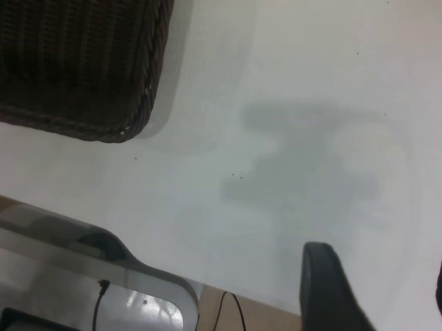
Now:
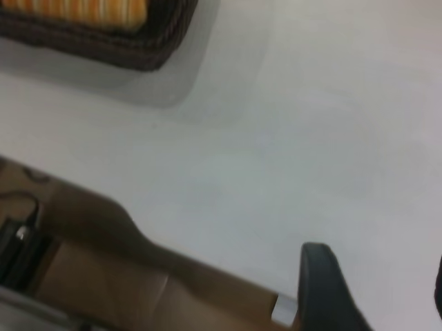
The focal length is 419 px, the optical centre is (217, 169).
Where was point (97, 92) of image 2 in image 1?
hidden
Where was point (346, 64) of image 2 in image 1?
[329, 76]
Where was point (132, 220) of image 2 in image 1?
[127, 248]
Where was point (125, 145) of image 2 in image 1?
[110, 179]
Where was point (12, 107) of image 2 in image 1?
out of view
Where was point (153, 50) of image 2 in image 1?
[120, 134]
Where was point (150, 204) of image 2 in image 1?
[140, 233]
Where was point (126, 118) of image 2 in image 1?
[108, 151]
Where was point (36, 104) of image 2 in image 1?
[18, 141]
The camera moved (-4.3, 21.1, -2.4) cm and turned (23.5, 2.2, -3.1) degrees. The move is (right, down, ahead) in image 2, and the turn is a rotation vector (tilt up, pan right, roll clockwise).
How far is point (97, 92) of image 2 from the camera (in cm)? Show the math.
In image 1: hidden, so can't triangulate
Depth ≈ 45.7 cm
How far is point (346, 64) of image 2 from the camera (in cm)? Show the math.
In image 1: (329, 76)
Lens distortion: small
Corrected for the turn = (329, 76) rotated by (-23.5, -2.2, 3.1) degrees = (312, 256)
Disparity in y = 256 - 64 = 192 px
Pixels from centre = 256 - 169 = 87 px
Depth = (focal length × move down - pixels from centre × move ahead) / disparity = (419 × 21.1 - 87 × (-2.4)) / 192 = (8840.9 - (-208.8)) / 192 = 9049.7 / 192 = 47.1 cm
